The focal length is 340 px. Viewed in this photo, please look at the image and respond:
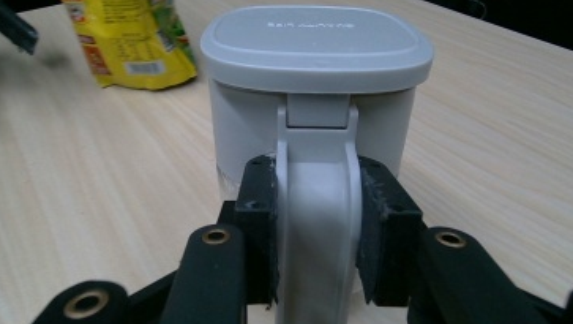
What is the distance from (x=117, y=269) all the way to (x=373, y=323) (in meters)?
0.13

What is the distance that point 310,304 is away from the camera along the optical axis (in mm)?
95

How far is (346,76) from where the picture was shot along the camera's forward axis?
0.08m

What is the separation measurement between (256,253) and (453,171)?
20.7cm

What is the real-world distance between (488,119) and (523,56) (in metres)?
0.14

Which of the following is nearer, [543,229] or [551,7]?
[543,229]

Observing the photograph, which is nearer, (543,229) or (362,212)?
(362,212)

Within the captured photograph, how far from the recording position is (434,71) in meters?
0.34

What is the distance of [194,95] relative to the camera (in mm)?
298

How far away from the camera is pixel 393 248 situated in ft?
0.23

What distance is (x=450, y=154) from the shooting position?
0.824 feet

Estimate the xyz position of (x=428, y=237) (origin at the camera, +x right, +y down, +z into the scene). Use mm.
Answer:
(28, 15, 68)

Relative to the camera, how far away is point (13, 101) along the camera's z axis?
28.7 centimetres

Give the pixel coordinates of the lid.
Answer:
[316, 46]

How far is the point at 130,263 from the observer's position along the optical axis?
0.18 meters

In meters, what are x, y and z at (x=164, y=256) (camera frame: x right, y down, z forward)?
(-0.067, 0.052, 0.187)

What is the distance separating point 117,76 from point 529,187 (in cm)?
32.6

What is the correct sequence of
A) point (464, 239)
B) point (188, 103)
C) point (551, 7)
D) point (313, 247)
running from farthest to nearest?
point (551, 7) > point (188, 103) > point (313, 247) > point (464, 239)
